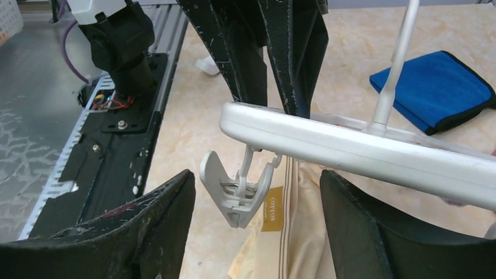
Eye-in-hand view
If I wanted my jaws lined up with the white clip seen at (x=238, y=195), how far would I slide sideways?
Estimate: 0.9 cm left.
Tell me how far into the scene the white clip seen at (x=238, y=195) sits, measured from the camera.
Depth: 13.2 cm.
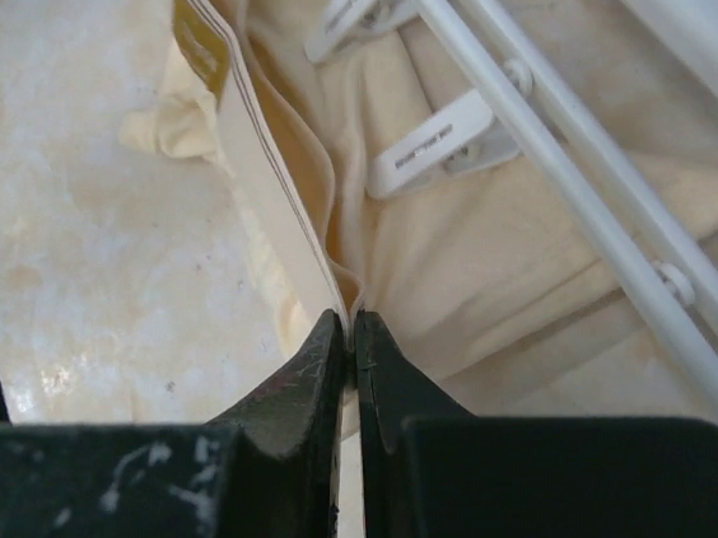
If I wanted my jaws lined up with the small white clip seen at (x=371, y=8), how far would I slide sideways?
Estimate: 0.5 cm right.
Tell me how far into the scene the small white clip seen at (x=371, y=8) sits, measured from the camera.
Depth: 19.8 cm.
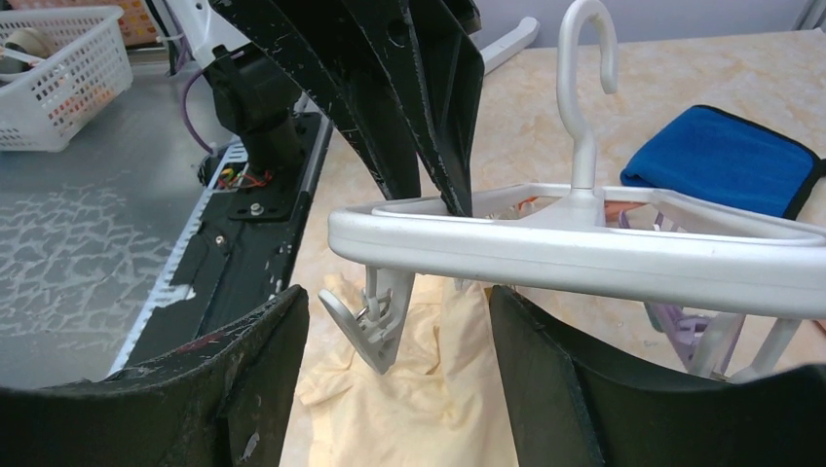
If I wanted my jaws lined up with the small white clip seen at (x=371, y=328), how far would I slide sideways?
Estimate: 1.0 cm left.
Tell me how far into the scene the small white clip seen at (x=371, y=328) sits, measured from the camera.
Depth: 14.1 cm.
